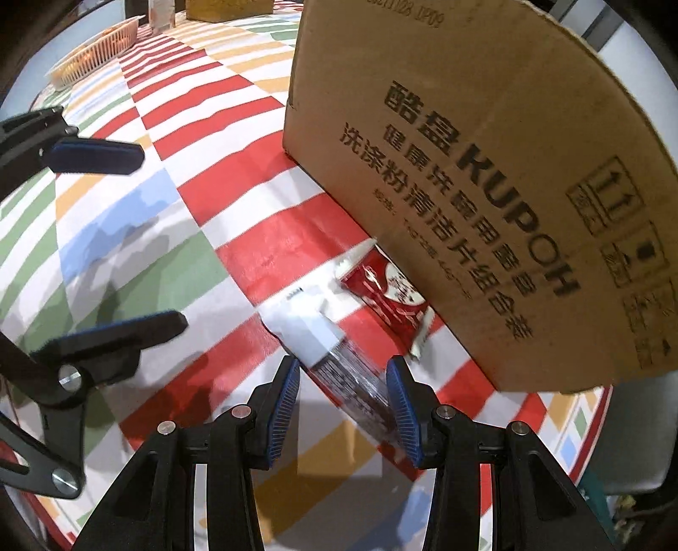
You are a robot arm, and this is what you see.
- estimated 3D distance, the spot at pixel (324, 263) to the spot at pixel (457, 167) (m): 0.089
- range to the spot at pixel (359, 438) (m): 0.122
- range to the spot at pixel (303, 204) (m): 0.156
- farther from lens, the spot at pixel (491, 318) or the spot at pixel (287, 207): spot at pixel (287, 207)
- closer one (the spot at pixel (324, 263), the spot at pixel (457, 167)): spot at pixel (457, 167)
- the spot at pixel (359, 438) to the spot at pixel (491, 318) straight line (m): 0.091
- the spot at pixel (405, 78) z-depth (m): 0.068
